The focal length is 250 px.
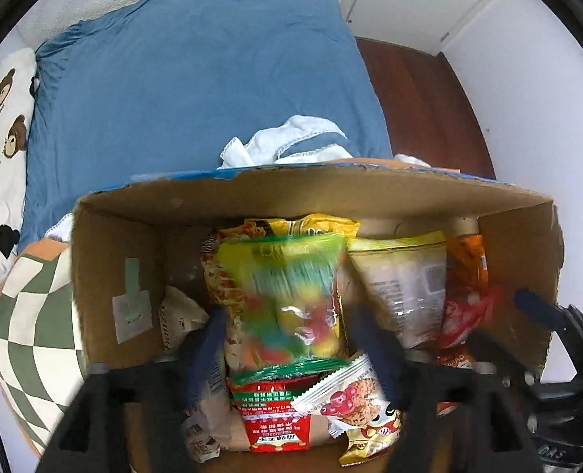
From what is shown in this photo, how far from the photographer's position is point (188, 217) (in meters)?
0.145

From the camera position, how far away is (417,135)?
3.875 ft

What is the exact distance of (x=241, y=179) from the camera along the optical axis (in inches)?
3.56

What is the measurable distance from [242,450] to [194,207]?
242 mm

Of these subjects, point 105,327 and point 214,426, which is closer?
point 105,327

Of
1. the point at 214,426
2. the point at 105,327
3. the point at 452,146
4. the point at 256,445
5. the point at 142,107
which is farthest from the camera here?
the point at 452,146

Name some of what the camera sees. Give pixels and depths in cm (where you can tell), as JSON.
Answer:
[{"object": "red-green packet", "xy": [276, 414], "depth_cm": 14.8}, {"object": "cardboard box", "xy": [311, 188], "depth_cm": 10.4}, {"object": "bear pillow", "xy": [5, 132]}, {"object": "blue duvet", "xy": [208, 81], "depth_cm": 55.4}, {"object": "checked cushion", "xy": [33, 323]}]

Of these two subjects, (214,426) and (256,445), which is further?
(256,445)

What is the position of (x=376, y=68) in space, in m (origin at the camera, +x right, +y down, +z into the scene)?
(0.524, -1.046, 1.178)

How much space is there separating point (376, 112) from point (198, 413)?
77.2 cm

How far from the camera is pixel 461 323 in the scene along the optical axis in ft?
0.491

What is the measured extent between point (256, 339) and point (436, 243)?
0.156 m

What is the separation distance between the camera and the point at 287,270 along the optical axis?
13.9 centimetres

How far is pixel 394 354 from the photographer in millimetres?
74

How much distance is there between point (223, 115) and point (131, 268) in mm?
545

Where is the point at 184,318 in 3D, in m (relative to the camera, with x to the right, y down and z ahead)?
(-0.080, 0.061, 0.163)

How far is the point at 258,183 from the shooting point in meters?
0.094

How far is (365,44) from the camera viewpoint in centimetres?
118.3
